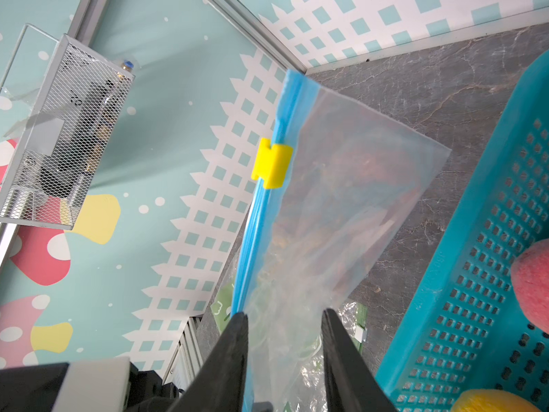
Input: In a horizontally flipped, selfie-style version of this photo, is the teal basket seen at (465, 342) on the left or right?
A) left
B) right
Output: A) left
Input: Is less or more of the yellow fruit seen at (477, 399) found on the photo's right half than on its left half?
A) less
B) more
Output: B) more
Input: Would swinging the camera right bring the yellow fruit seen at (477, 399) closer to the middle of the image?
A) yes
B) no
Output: A) yes
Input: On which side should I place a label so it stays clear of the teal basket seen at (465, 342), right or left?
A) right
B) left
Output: B) left
